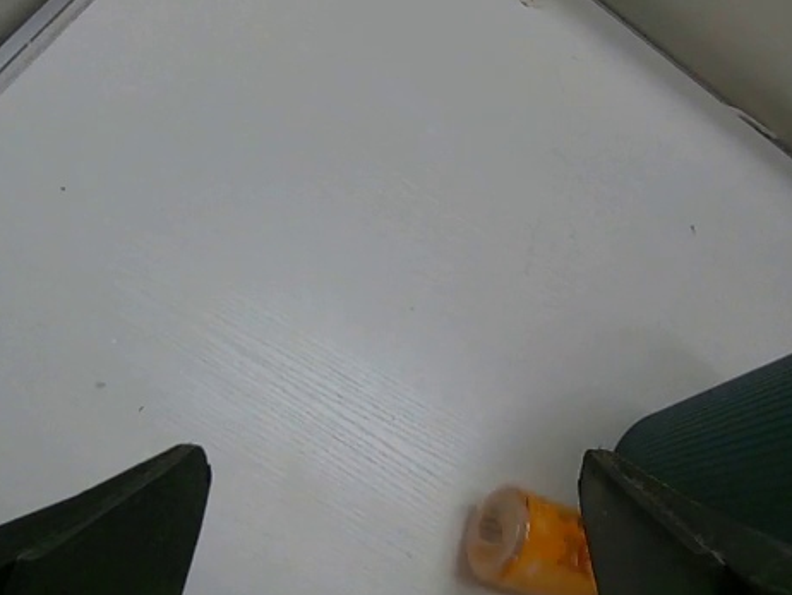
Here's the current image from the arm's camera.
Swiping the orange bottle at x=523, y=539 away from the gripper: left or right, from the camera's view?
Right.

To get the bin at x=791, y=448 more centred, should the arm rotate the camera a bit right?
Yes.

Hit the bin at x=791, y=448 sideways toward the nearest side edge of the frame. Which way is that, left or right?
Right.

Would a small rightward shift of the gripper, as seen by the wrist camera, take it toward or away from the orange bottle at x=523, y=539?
Toward.

